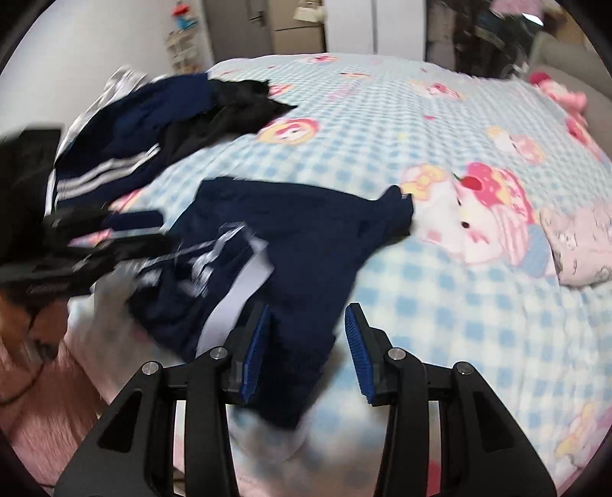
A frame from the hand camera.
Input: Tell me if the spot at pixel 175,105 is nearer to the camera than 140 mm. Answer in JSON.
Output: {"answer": false}
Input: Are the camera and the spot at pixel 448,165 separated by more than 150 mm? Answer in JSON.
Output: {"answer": true}
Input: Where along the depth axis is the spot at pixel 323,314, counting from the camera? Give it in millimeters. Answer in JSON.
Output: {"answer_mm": 149}
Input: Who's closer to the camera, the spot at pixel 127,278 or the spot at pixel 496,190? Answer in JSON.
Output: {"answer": "spot at pixel 127,278"}
